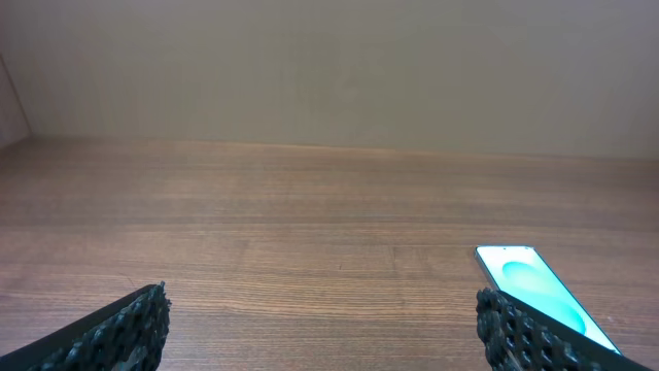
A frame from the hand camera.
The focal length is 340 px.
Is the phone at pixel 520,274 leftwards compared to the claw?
no
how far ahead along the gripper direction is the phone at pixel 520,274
roughly 19.7 centimeters
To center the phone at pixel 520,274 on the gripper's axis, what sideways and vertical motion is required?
right by 19.7 centimeters, down by 16.0 centimeters
